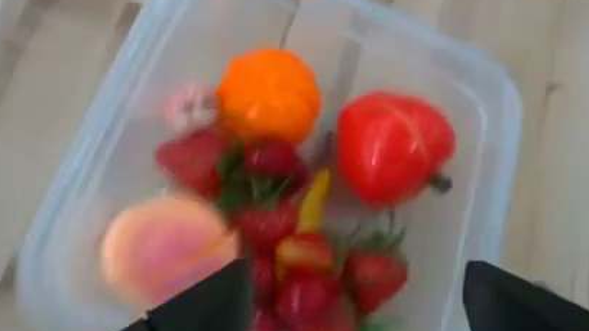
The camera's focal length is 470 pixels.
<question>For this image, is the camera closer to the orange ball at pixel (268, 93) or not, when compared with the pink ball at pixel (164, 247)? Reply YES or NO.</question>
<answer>NO.</answer>
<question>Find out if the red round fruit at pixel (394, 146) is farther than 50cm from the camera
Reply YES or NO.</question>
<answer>NO.</answer>
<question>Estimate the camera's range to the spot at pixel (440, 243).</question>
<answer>25.5cm.</answer>
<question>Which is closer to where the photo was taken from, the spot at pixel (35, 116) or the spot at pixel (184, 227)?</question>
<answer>The spot at pixel (184, 227).</answer>
